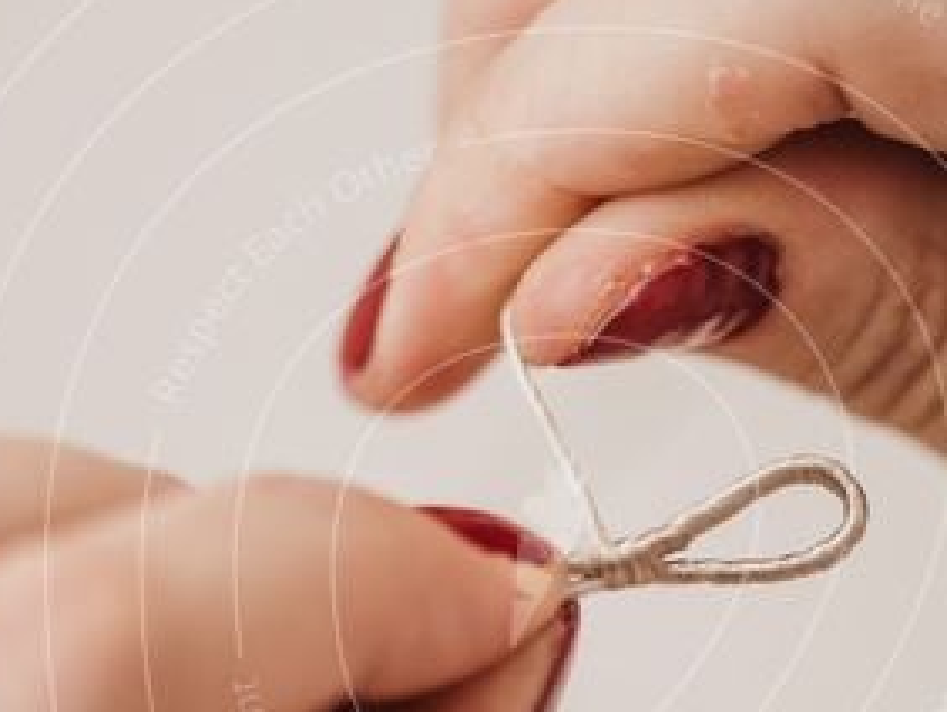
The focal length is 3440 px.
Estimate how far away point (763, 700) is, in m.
0.205
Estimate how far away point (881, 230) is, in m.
0.195
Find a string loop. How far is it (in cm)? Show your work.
Location: (696, 522)
Endpoints: (555, 465), (844, 555)
Apparent size = √((844 - 555)² + (555 - 465)²) = 303 px
Physical size ≈ 1.7 cm
Depth = focal length · physical size / apparent size = 3440 · 1.7 / 303 = 19.3 cm
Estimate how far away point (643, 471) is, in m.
0.195
